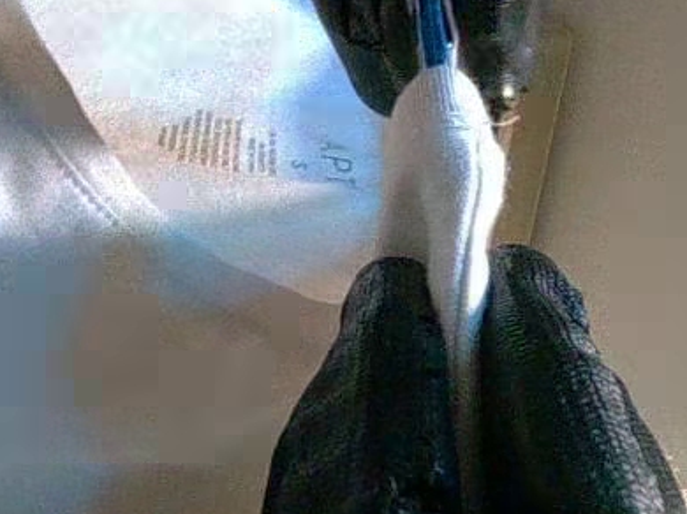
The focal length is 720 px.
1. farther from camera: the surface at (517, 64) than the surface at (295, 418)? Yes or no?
Yes
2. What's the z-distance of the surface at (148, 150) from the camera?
Roughly 16.0 centimetres
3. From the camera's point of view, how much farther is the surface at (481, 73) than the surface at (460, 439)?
Roughly 3.4 centimetres
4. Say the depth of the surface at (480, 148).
Roughly 8.3 centimetres
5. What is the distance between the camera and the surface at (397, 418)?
Roughly 6.4 centimetres
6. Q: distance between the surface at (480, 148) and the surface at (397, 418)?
Roughly 3.4 centimetres
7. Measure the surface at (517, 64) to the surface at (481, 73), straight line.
Roughly 0.6 centimetres
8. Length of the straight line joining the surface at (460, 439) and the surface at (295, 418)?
Roughly 1.7 centimetres
